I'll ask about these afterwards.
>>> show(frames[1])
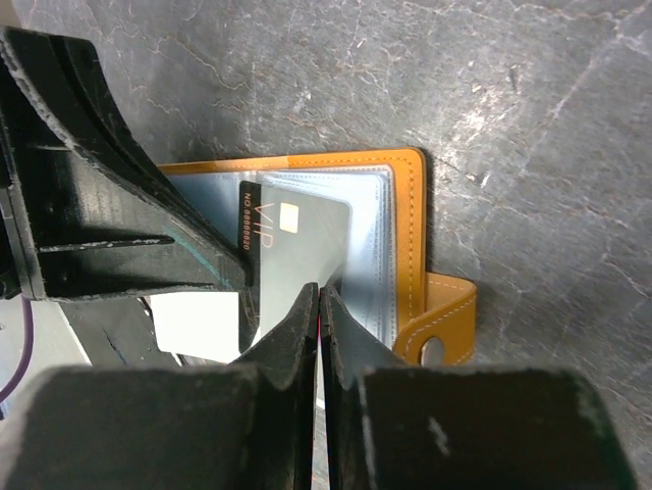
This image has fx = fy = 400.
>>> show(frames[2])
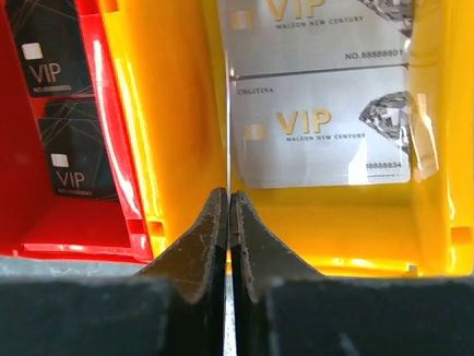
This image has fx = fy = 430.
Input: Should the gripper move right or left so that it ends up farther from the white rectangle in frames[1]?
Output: right
